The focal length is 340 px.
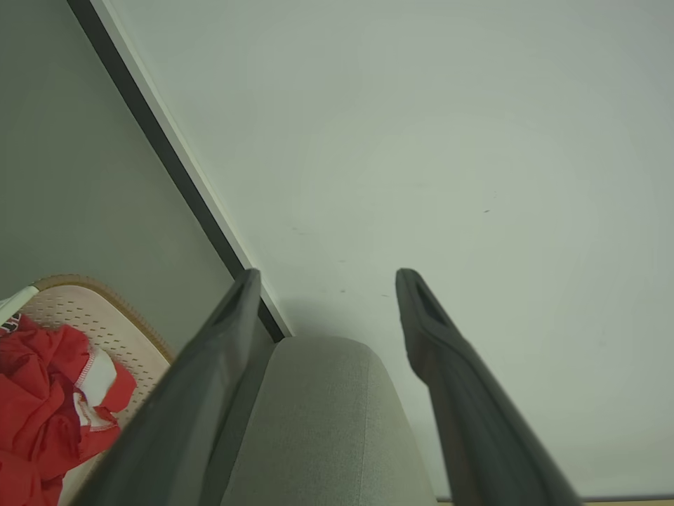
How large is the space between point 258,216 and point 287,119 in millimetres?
204

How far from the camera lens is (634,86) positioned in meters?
0.522

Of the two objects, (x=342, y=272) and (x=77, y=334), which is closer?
(x=77, y=334)

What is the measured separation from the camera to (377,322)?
2.735 ft

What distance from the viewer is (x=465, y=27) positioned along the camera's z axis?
1.679 ft

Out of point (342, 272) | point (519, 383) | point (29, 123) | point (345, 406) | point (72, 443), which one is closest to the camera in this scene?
point (72, 443)

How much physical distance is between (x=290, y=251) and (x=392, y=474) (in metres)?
0.490

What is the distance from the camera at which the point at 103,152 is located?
23.21 inches

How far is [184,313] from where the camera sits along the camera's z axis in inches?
27.24

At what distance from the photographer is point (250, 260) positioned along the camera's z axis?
2.479 feet

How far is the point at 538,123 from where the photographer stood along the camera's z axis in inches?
22.34

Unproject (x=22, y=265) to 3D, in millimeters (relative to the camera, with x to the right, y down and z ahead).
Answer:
(-416, 15, 422)

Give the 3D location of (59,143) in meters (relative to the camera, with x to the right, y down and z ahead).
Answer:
(-0.434, -0.172, 0.510)

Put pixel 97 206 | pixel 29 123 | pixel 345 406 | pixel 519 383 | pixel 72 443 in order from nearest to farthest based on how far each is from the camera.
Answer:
pixel 72 443 < pixel 29 123 < pixel 97 206 < pixel 345 406 < pixel 519 383

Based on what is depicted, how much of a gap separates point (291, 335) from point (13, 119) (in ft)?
2.235

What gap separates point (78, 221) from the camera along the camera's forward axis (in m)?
0.515

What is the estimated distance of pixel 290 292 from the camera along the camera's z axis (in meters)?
0.804

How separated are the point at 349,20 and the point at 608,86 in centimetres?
41.3

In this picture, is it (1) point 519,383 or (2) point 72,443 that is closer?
(2) point 72,443

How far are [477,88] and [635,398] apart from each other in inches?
35.97

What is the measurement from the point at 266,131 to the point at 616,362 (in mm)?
967

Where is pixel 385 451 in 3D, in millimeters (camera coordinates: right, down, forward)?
(97, 386, 638)

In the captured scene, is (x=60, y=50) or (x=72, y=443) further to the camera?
(x=60, y=50)
